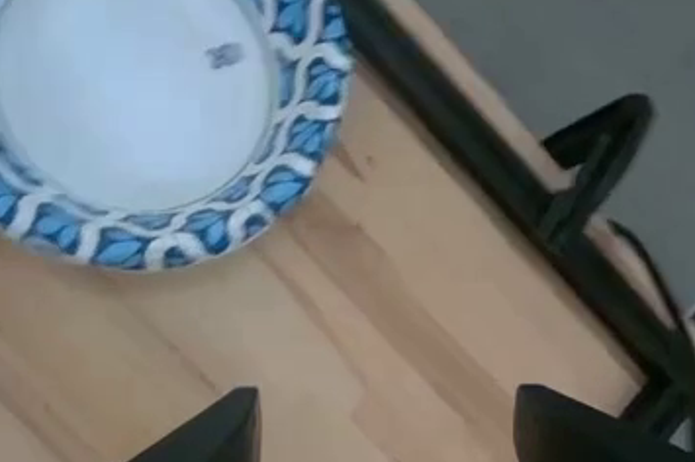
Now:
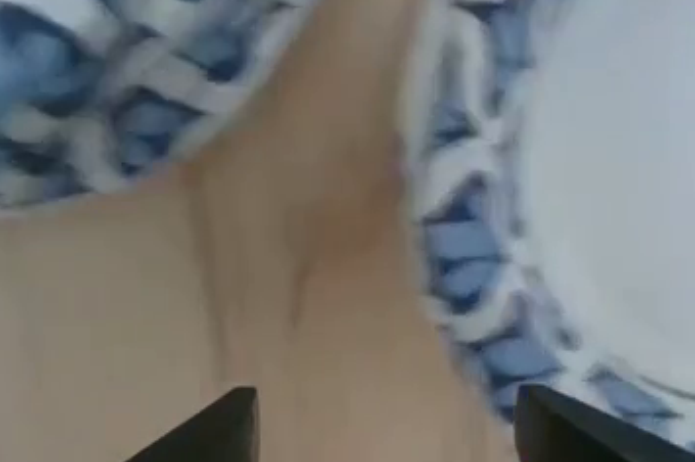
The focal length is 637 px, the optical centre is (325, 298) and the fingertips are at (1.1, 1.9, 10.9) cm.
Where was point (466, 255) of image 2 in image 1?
out of view
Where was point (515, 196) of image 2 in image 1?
[24, 170]
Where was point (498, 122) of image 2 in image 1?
out of view
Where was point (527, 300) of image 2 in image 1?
[49, 203]
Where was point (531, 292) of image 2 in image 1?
[57, 202]
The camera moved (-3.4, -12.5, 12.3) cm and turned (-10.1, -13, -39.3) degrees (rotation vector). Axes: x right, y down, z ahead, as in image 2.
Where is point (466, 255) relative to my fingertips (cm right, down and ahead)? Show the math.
In image 1: out of view, so can't triangulate
Estimated depth ~ 12.3 cm
Right of the camera = (x - centre x) * depth / focal length = (466 - 325) * 12.3 / 637 = 2.7 cm
Down from the camera = (y - centre y) * depth / focal length = (255 - 298) * 12.3 / 637 = -0.8 cm
Offset = (right, down, depth) - fingertips = (2.7, -0.8, 12.3) - (1.1, 1.9, 10.9) = (1.6, -2.7, 1.4) cm
Between the fingers? no
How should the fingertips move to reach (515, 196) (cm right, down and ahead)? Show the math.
In image 1: (24, 170)
Lens distortion: small
Without the rotation = (24, 170) rotated by (10.1, 13, 39.3) degrees = (345, -54)
Shift in y = -54 - 196 = -250 px
Pixels from centre = -54 - 298 = -352 px
Depth = (focal length * move down - pixels from centre * move ahead) / shift = (637 * (-12.5) - (-352) * 12.3) / (-250) = (-7962.5 - (-4329.6)) / (-250) = -3632.9 / (-250) = 14.5 cm
Right of the camera = (x - centre x) * depth / focal length = (515 - 325) * 14.5 / 637 = 4.3 cm
Down from the camera = (y - centre y) * depth / focal length = (196 - 298) * 14.5 / 637 = -2.3 cm
Offset = (right, down, depth) - fingertips = (4.3, -2.3, 14.5) - (1.1, 1.9, 10.9) = (3.2, -4.2, 3.6) cm
Between the fingers? no
